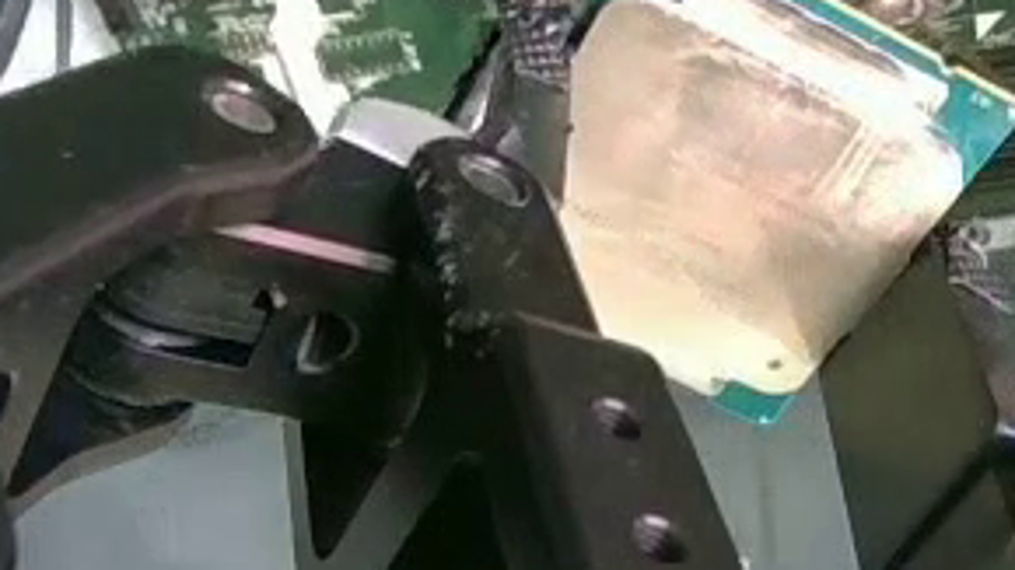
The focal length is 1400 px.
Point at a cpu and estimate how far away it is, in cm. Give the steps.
Location: (764, 194)
Edge pixels: (567, 87), (899, 266)
Span in pixels = sqrt((899 - 567)^2 + (266 - 87)^2) = 377 px
Real span: about 4.1 cm
Depth = focal length * real span / span in pixels = 1400 * 4.1 / 377 = 15.2 cm
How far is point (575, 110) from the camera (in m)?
0.141
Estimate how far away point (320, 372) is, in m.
0.108
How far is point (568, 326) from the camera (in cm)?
9.5
